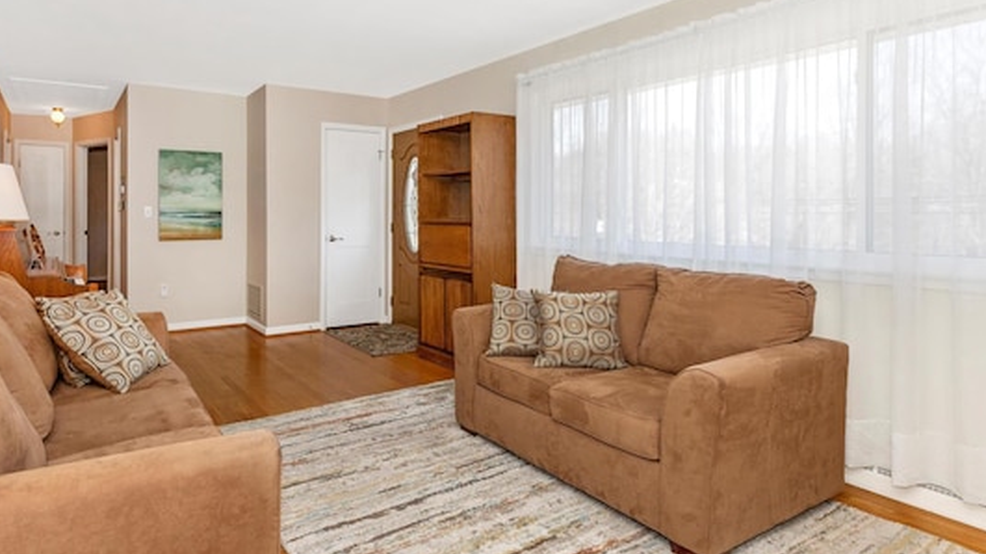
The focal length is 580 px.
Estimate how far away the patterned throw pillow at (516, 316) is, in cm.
296.7
